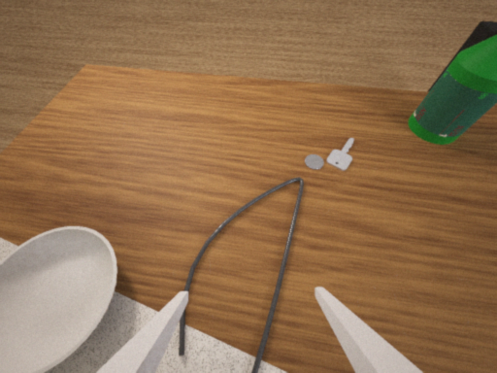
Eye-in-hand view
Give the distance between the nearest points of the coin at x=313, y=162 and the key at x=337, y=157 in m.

0.004

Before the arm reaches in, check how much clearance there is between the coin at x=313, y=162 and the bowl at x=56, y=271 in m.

0.236

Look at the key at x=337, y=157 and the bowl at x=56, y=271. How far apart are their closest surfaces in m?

0.262

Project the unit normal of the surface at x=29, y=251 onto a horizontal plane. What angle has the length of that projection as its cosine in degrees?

32

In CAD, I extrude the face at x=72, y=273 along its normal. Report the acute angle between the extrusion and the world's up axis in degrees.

0

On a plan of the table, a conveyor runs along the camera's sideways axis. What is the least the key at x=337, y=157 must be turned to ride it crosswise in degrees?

37

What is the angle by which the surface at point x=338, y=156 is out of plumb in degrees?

90

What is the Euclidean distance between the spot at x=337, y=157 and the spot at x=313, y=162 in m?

0.034

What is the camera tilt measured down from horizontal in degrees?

58

